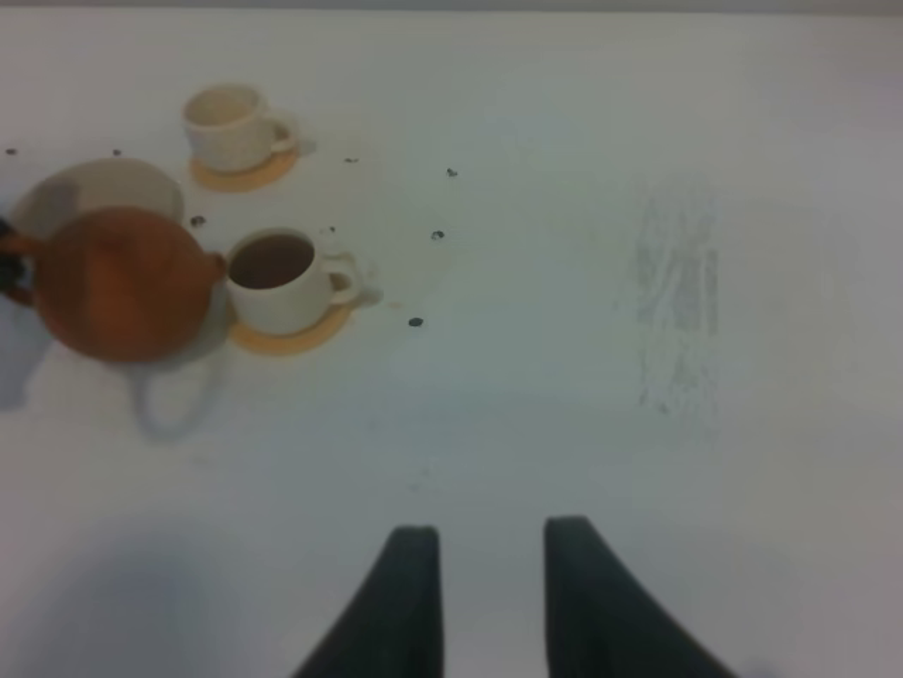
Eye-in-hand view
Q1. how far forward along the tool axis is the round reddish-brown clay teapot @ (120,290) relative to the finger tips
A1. around 28.6 cm

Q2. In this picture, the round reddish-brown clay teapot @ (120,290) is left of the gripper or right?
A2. left

